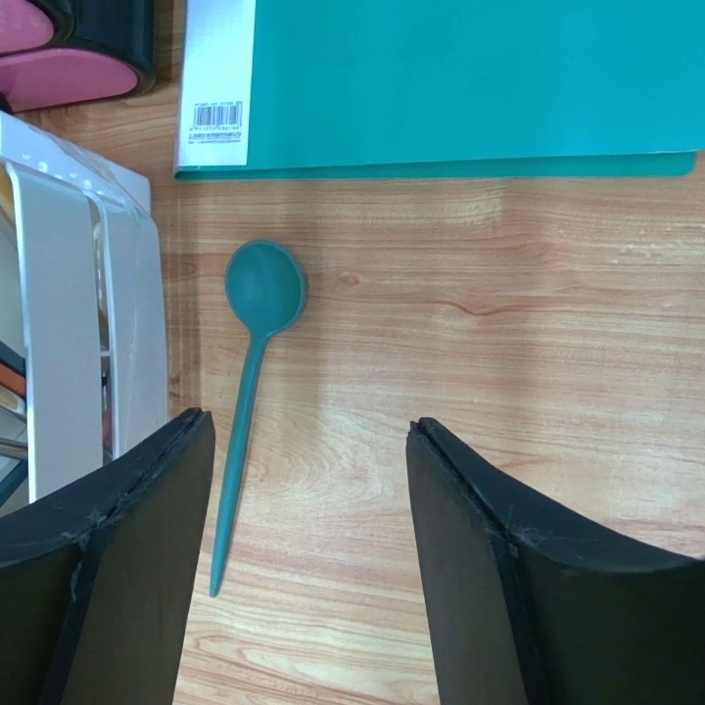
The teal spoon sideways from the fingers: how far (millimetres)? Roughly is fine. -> Looks like 21mm left.
